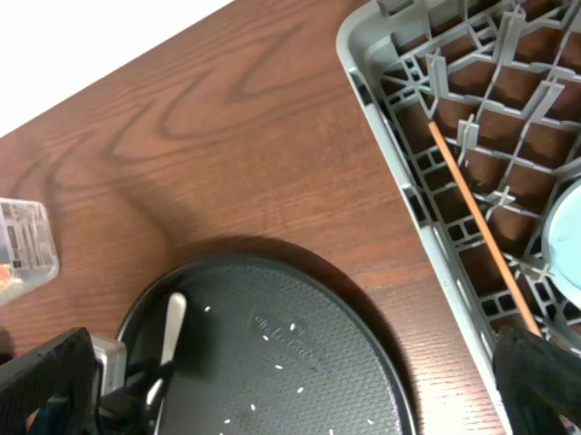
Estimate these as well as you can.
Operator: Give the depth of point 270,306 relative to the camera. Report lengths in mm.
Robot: about 410mm
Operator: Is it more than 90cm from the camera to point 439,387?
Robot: no
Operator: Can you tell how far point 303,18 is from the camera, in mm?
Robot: about 408mm
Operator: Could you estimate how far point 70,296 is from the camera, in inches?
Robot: about 20.9in
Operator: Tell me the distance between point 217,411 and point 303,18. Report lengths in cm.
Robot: about 43.4cm
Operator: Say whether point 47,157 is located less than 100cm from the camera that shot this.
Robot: yes
